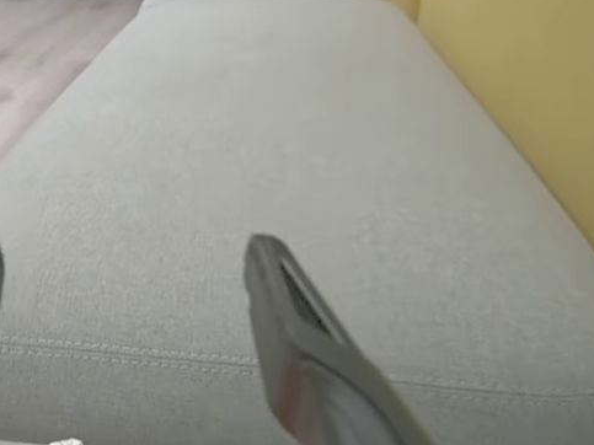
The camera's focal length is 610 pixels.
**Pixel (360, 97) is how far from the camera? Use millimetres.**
around 733mm

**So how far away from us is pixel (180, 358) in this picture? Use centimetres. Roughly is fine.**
around 39cm

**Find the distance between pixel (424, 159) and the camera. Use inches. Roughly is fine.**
around 24in

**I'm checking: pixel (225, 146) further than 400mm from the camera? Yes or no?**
yes

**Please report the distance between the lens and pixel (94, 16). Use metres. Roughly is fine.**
around 2.66m

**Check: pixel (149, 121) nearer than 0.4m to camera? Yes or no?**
no

